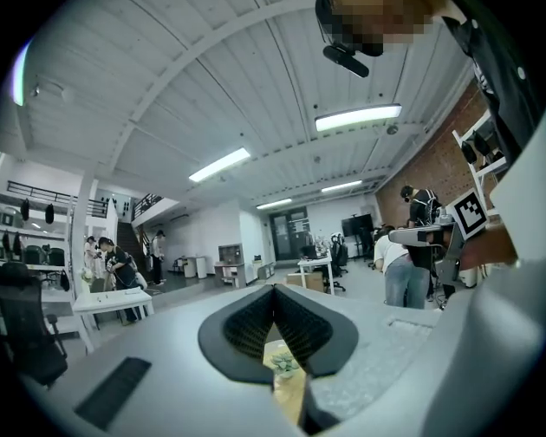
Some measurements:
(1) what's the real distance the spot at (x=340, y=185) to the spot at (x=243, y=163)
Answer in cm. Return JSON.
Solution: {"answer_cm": 298}
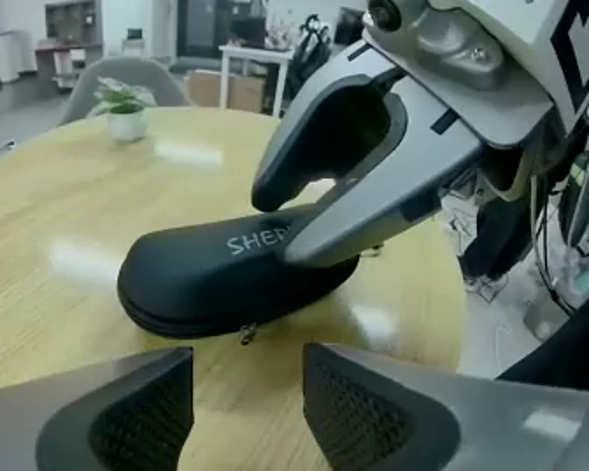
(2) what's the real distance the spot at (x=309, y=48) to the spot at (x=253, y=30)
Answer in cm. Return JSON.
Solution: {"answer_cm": 63}
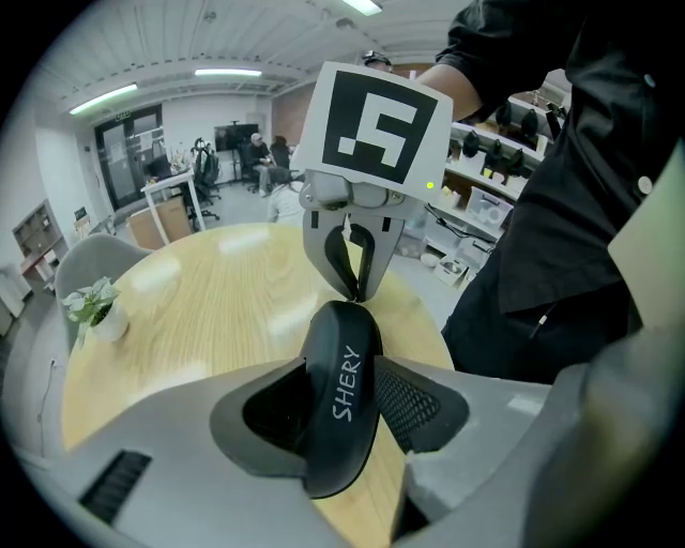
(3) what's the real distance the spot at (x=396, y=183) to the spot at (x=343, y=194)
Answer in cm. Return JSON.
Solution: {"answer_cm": 4}
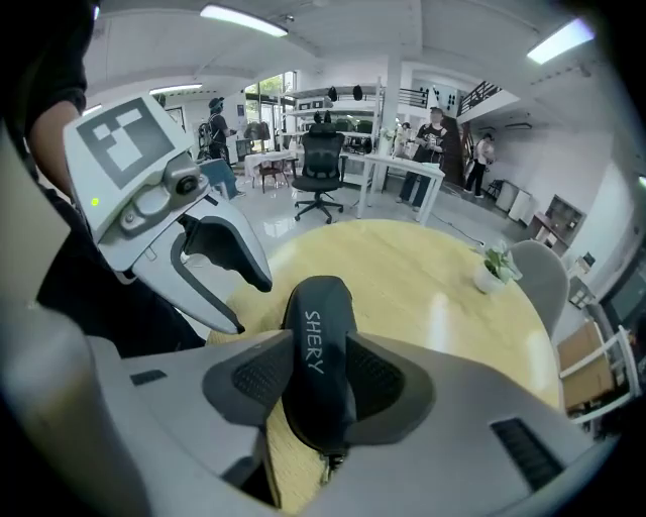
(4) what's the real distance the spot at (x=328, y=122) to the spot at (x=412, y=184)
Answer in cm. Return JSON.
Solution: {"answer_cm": 192}
